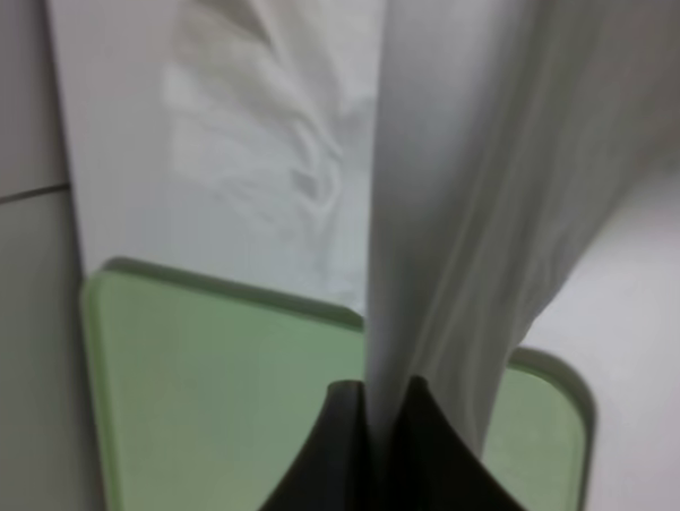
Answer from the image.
How much further from the camera does the surface at (63, 240) appear to be than the surface at (568, 85)? approximately 22.5 cm
how far away is the surface at (145, 125) from the camera in this shot approximately 44.6 cm
Give the depth of the surface at (254, 91) relative to the camera. approximately 39.7 cm
Checking: how far is the surface at (223, 451) from my camera right now? approximately 50.2 cm
How far away does the surface at (117, 441) sit from the point where this was shot? approximately 56.1 cm
I'd like the distance from the camera to the surface at (184, 227). approximately 45.6 cm
Work out how far the surface at (184, 227) is from the surface at (223, 451). approximately 16.8 cm
